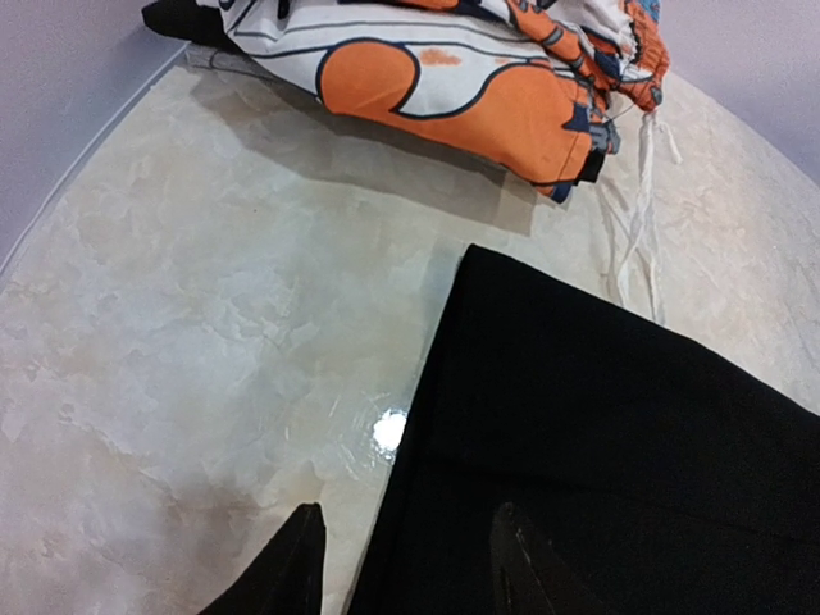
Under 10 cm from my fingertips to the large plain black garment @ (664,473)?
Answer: Nope
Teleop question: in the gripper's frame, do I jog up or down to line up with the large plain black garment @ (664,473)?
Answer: Down
